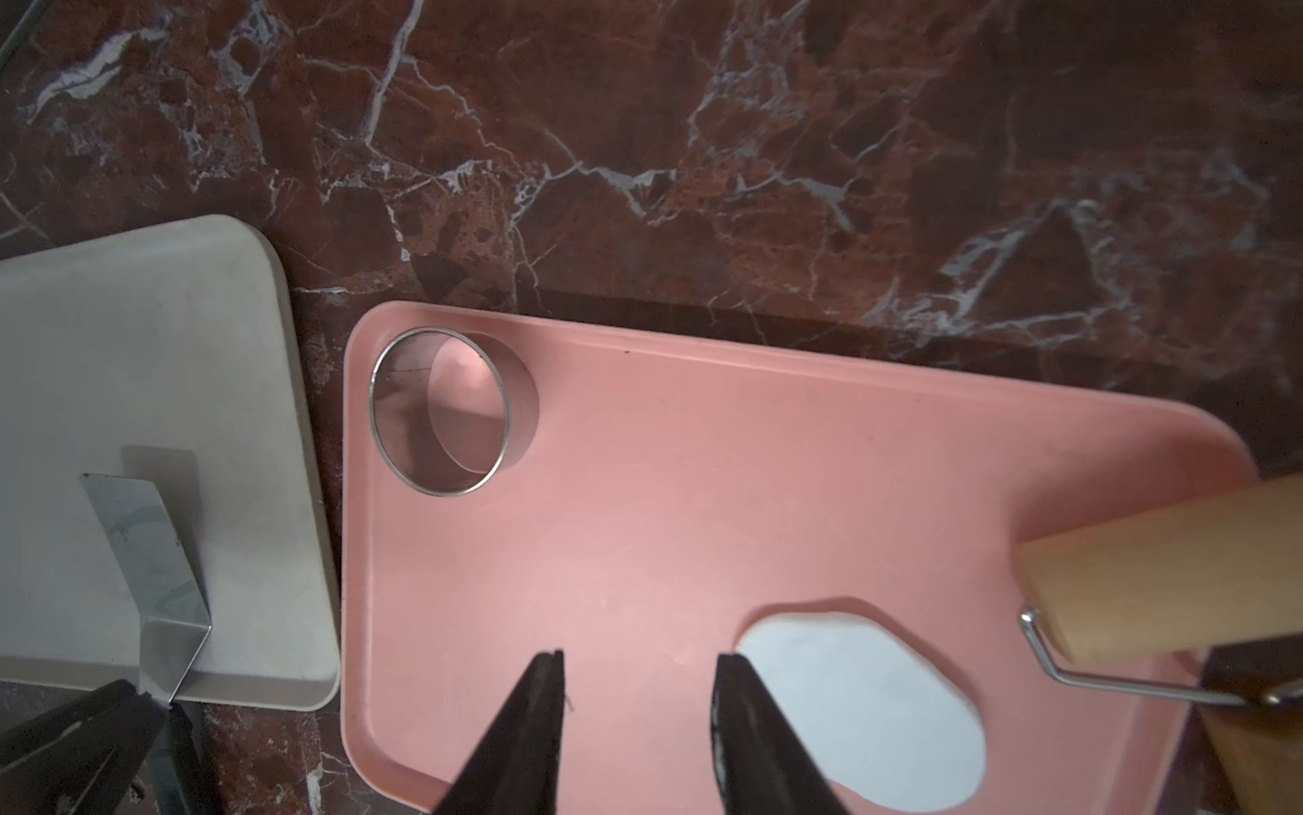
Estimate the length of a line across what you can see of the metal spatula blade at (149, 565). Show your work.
Actual span: about 12.9 cm
Endpoints: (126, 477), (181, 680)
Apparent span = sqrt((181 - 126)^2 + (680 - 477)^2) = 210 px
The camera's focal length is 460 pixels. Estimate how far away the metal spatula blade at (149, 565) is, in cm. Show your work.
Depth = focal length * actual span / apparent span = 460 * 12.9 / 210 = 28.3 cm
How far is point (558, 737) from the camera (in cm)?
9.1
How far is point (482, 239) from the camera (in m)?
0.226
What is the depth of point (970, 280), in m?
0.183
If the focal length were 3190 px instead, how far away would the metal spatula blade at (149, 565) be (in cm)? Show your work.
Depth = focal length * actual span / apparent span = 3190 * 12.9 / 210 = 196.0 cm
